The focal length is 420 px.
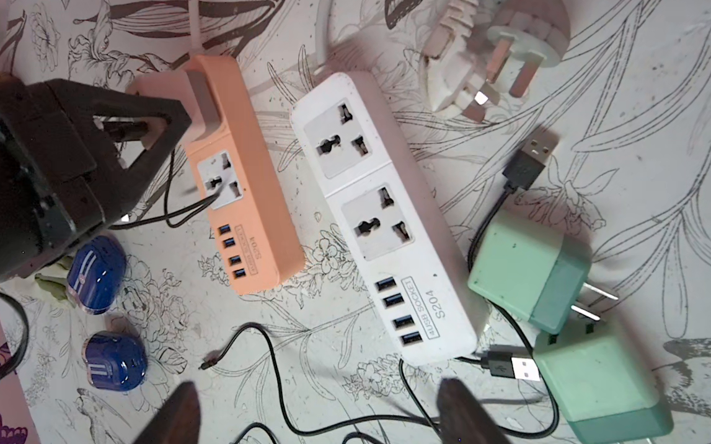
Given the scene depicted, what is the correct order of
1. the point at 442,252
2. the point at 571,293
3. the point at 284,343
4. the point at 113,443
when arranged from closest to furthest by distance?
the point at 571,293 < the point at 442,252 < the point at 284,343 < the point at 113,443

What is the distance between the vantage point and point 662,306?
218 millimetres

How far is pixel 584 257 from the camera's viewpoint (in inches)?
8.21

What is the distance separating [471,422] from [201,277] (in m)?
0.323

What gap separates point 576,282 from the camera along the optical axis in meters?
0.207

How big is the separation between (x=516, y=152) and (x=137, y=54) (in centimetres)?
31.1

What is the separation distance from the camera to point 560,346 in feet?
0.725

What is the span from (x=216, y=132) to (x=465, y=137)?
0.162 meters

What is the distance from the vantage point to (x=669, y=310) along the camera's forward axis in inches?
8.58

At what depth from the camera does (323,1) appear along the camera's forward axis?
24.2 cm

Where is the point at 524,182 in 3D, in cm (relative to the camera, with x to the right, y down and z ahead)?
(8.4, -2.0, 22.0)

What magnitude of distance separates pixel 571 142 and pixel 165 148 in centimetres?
20.9

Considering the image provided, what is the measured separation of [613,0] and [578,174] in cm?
7.6

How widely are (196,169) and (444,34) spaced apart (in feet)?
0.626

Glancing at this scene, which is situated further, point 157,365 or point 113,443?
point 113,443

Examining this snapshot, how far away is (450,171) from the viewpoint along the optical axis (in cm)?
24.4

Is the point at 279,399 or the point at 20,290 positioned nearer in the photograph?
the point at 279,399

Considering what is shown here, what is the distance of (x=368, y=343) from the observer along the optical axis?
303mm

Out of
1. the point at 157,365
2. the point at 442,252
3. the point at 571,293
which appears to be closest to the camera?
the point at 571,293

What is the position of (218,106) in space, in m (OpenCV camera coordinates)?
(-0.094, -0.073, 0.269)

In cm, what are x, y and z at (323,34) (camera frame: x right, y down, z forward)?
(-2.1, -11.0, 24.8)

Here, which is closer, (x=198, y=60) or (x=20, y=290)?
(x=198, y=60)

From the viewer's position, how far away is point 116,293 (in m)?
0.417
